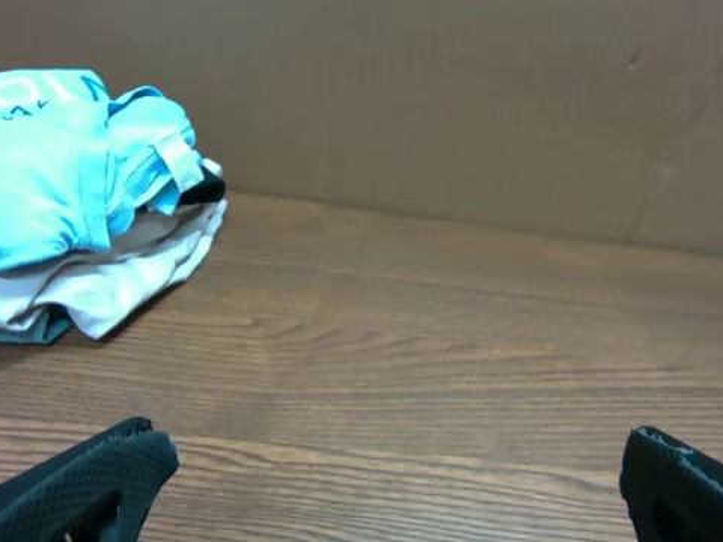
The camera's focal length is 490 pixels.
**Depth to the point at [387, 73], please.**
52.6 cm or so.

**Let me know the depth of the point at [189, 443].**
Roughly 29.2 cm.

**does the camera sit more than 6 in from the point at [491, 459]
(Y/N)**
Y.

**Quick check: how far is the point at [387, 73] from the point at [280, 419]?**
~38.2 cm

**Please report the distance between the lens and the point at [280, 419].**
31.5 cm from the camera.

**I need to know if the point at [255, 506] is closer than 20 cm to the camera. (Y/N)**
N.

